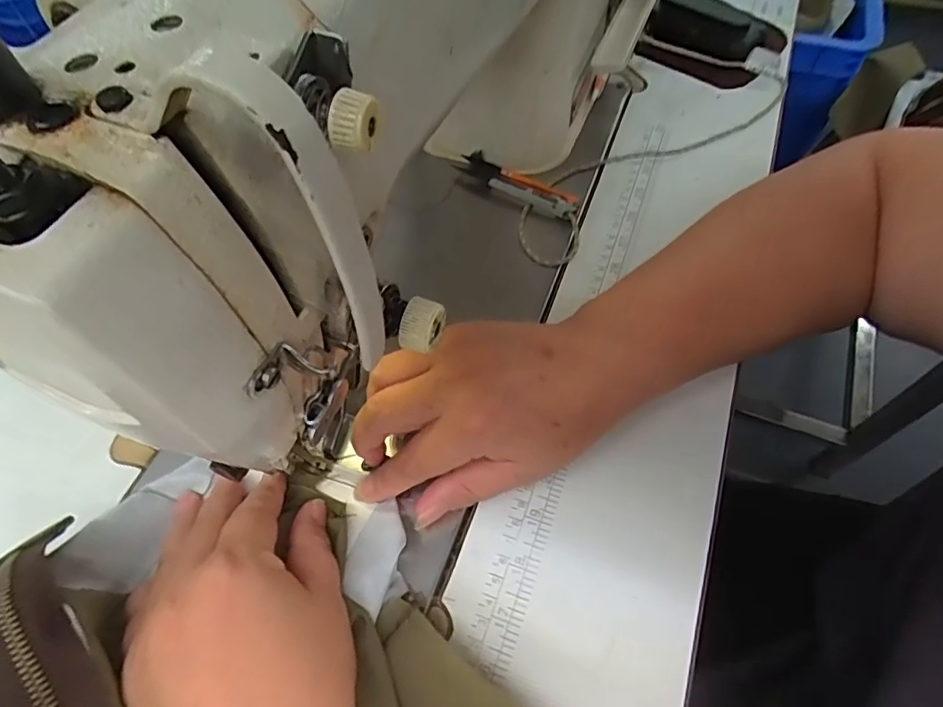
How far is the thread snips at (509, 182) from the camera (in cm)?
41.3
